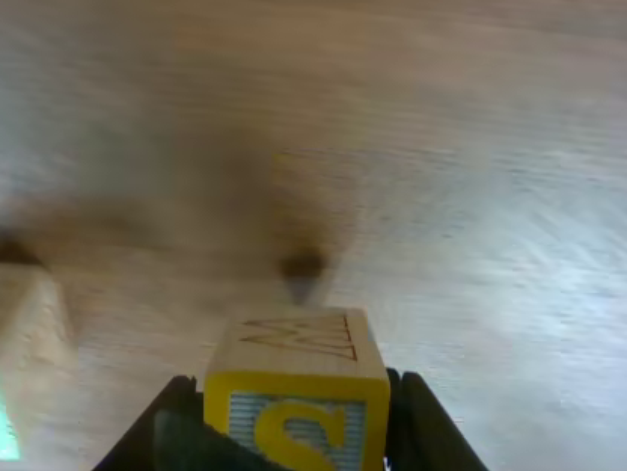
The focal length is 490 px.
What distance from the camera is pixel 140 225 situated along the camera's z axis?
0.106 m

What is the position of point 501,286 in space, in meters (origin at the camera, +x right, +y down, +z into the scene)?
(0.044, 0.012, 0.120)

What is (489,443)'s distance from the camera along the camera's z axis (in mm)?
151

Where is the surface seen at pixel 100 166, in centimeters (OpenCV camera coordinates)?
(-4.5, -1.4, 9.8)

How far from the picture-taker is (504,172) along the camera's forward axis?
10.5 centimetres

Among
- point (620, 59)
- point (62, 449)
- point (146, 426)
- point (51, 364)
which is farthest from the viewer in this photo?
point (62, 449)

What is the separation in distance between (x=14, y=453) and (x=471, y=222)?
11.1cm

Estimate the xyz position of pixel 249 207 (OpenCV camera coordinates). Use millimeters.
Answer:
(-14, -6, 105)

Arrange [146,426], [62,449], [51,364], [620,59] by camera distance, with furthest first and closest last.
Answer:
1. [62,449]
2. [51,364]
3. [620,59]
4. [146,426]

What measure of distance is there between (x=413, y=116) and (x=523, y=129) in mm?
22

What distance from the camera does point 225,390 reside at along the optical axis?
0.275 ft

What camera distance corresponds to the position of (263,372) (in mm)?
84

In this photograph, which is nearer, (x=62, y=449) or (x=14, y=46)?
(x=14, y=46)

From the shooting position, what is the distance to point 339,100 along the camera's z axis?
0.095 metres

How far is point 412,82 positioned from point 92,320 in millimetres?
93

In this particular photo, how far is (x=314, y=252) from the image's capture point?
0.368 ft

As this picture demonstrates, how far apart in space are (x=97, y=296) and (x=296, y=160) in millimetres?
60

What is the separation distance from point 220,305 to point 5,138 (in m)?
0.060

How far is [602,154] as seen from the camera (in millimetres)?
104

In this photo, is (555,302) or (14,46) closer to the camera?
(14,46)

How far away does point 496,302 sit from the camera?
0.403 feet

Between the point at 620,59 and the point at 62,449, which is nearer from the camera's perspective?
the point at 620,59
